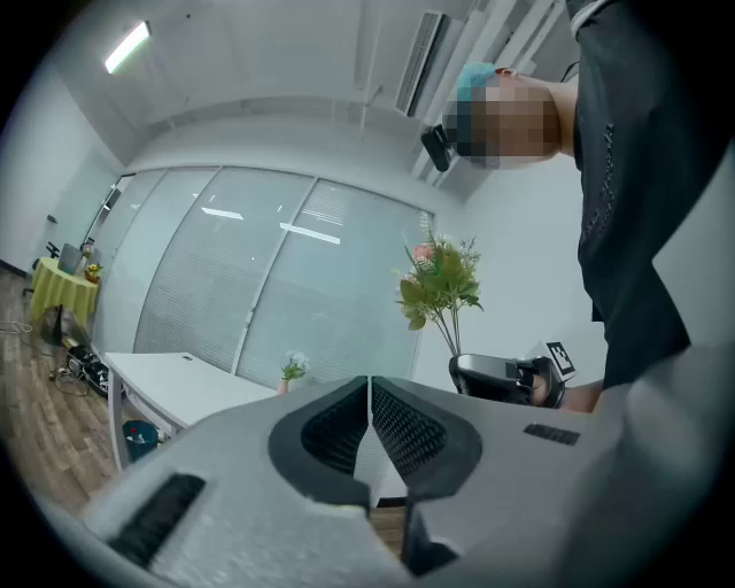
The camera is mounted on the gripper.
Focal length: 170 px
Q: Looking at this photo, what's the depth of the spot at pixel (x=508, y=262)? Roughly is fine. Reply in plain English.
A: The range from the camera to the spot at pixel (x=508, y=262) is 33 inches.
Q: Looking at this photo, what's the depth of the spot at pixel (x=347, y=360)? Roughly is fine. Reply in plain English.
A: The range from the camera to the spot at pixel (x=347, y=360) is 39 inches.
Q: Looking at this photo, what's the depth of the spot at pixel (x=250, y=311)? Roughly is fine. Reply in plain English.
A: The range from the camera to the spot at pixel (x=250, y=311) is 38 inches.
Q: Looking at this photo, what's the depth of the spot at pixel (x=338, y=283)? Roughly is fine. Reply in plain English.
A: The range from the camera to the spot at pixel (x=338, y=283) is 43 inches.
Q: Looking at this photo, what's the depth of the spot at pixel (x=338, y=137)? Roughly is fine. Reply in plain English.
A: The range from the camera to the spot at pixel (x=338, y=137) is 56 inches.
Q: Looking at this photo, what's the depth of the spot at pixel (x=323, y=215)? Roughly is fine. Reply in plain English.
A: The range from the camera to the spot at pixel (x=323, y=215) is 47 inches.
